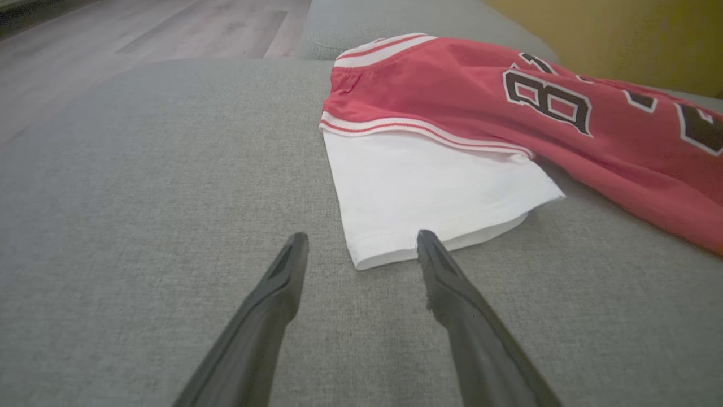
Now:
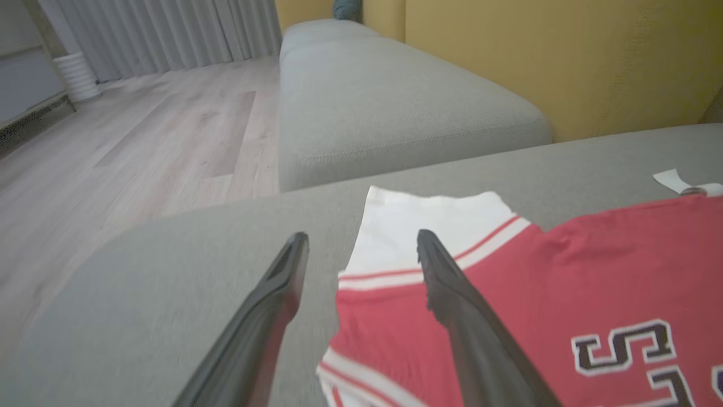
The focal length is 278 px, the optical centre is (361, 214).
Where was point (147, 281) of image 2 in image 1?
[168, 81]
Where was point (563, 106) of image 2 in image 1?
[580, 57]
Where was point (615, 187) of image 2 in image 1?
hidden
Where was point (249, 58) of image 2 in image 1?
out of view
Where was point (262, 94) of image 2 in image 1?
[293, 16]
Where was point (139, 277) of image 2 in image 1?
[162, 79]
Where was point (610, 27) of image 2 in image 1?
out of view
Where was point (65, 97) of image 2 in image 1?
out of view
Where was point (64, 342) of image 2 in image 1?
[94, 105]
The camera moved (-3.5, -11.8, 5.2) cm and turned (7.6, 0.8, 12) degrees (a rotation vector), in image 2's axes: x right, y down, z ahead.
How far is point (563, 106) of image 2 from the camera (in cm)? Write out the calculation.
In image 1: (580, 57)
Lens distortion: too large to triangulate
Depth ≈ 55.8 cm
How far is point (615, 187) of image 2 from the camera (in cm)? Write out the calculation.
In image 1: hidden, so can't triangulate
Depth ≈ 27.1 cm
